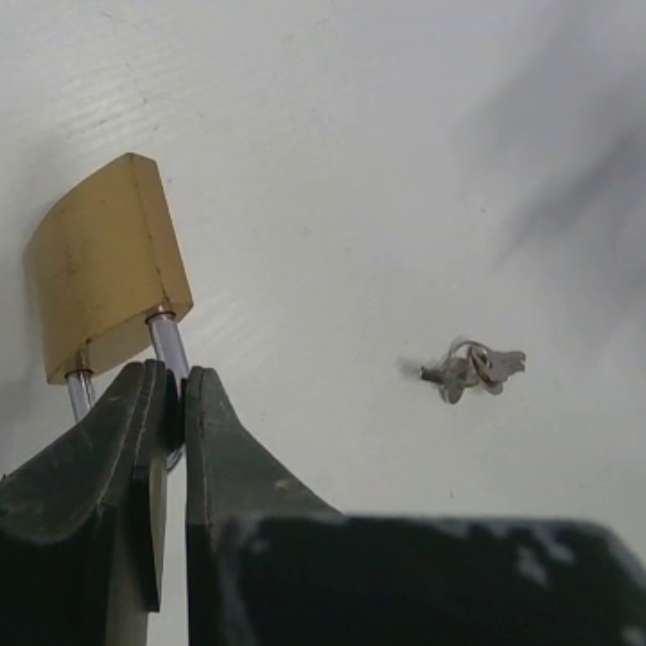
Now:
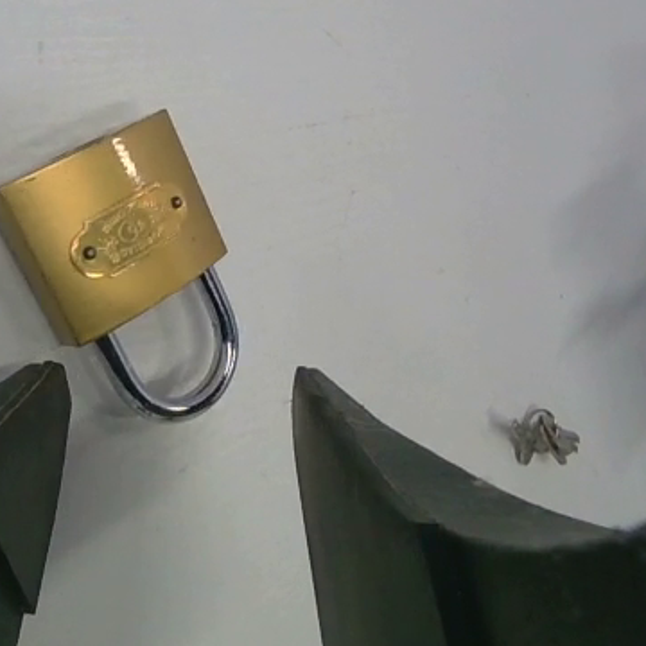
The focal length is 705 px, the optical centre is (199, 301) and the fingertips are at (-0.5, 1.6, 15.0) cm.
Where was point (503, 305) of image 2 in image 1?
[402, 243]
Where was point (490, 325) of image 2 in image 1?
[388, 269]
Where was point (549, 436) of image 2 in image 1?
[479, 368]
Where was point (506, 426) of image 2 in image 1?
[424, 369]
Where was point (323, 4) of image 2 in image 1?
out of view
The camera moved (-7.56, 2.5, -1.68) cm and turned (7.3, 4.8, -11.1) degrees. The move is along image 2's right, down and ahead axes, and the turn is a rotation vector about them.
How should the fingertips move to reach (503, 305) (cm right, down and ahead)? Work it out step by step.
Same point in image 1: (402, 243)
Lens distortion: small
Without the rotation = (402, 243) rotated by (-7.3, -4.8, 11.1) degrees = (338, 366)
Parallax in x = 338 - 503 = -165 px
Pixels from centre = 338 - 199 = 139 px
Depth = (focal length * move right - pixels from centre * move ahead) / parallax = (705 * (-7.56) - 139 * (-1.68)) / (-165) = (-5329.8 - (-233.52)) / (-165) = -5096.28 / (-165) = 30.9 cm
Right of the camera = (x - centre x) * depth / focal length = (503 - 199) * 30.9 / 705 = 13.3 cm
Down from the camera = (y - centre y) * depth / focal length = (305 - 301) * 30.9 / 705 = 0.2 cm
Offset = (right, down, depth) - fingertips = (13.3, 0.2, 30.9) - (-0.5, 1.6, 15.0) = (13.8, -1.4, 15.9) cm
Would closing now pinch that exact spot? no
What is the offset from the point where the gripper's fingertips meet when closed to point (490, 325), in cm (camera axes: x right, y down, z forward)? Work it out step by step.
Same point in image 1: (388, 269)
Lens distortion: small
Without the rotation = (388, 269) rotated by (-7.3, -4.8, 11.1) degrees = (321, 389)
Parallax in x = 321 - 490 = -169 px
Pixels from centre = 321 - 199 = 122 px
Depth = (focal length * move right - pixels from centre * move ahead) / parallax = (705 * (-7.56) - 122 * (-1.68)) / (-169) = (-5329.8 - (-204.96)) / (-169) = -5124.84 / (-169) = 30.3 cm
Right of the camera = (x - centre x) * depth / focal length = (490 - 199) * 30.3 / 705 = 12.5 cm
Down from the camera = (y - centre y) * depth / focal length = (325 - 301) * 30.3 / 705 = 1.0 cm
Offset = (right, down, depth) - fingertips = (12.5, 1.0, 30.3) - (-0.5, 1.6, 15.0) = (13.0, -0.6, 15.3) cm
Would closing now pinch that exact spot? no
